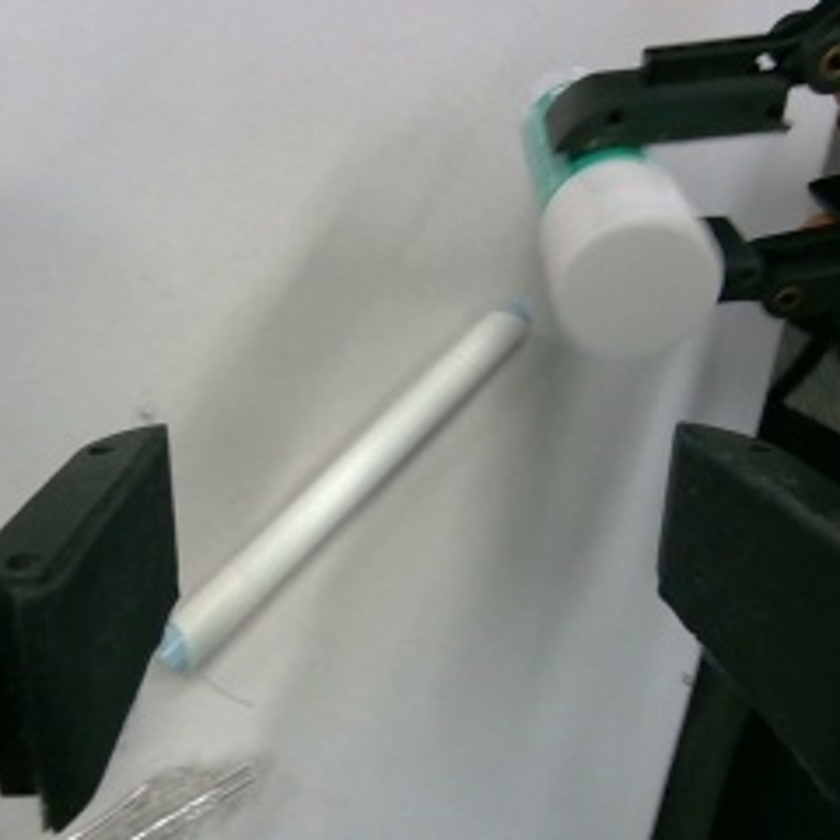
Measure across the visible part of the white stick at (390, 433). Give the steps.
True size ≈ 14.3 cm
Edges: (163, 660), (515, 309)
Size in pixels = √((515 - 163)² + (660 - 309)²) = 497 px
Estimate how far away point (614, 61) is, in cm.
30.9
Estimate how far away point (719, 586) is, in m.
0.09
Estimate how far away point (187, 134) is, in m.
0.26
